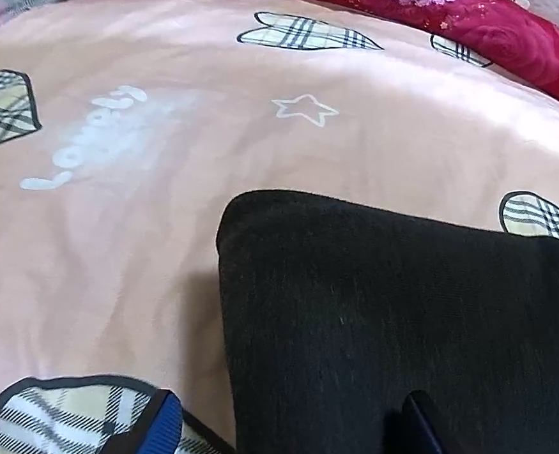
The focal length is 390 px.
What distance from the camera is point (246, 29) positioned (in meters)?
0.51

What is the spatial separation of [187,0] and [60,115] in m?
0.42

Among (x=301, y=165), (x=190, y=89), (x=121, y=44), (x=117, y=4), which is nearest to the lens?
(x=301, y=165)

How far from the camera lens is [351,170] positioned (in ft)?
0.98

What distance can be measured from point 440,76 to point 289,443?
55.0 cm

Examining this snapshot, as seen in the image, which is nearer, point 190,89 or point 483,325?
point 483,325

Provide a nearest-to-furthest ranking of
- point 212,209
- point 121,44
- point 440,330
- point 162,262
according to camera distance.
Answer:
point 440,330, point 162,262, point 212,209, point 121,44

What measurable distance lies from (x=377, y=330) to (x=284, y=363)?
0.03m

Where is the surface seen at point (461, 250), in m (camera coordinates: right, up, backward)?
(0.074, -0.008, -0.149)

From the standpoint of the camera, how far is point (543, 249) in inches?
6.24

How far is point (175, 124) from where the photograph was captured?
12.04 inches

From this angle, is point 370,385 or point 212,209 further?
point 212,209

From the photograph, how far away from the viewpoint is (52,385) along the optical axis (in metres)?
0.15

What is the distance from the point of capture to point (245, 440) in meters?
0.10

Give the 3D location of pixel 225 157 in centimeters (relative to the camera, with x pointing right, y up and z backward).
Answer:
(-3.9, 5.1, -28.3)

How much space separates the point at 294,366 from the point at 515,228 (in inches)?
10.57

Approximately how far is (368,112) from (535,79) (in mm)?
554

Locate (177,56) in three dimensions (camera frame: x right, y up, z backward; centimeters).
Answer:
(-11.3, 19.5, -40.6)

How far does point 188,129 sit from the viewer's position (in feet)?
1.00

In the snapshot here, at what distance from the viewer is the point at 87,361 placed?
15.9 cm

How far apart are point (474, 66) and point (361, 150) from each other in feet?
1.53

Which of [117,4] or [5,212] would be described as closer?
[5,212]

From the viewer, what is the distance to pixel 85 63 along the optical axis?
0.37 m
